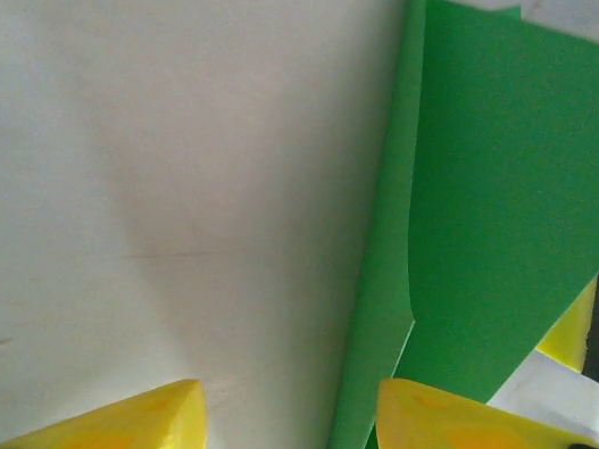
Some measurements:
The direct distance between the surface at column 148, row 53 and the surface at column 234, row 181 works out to 3cm.
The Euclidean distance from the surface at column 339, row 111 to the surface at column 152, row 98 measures 5cm.
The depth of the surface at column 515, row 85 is 12cm.
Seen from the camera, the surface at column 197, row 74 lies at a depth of 10cm.
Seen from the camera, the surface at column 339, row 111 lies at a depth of 13cm.
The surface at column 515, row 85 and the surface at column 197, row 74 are 8cm apart.
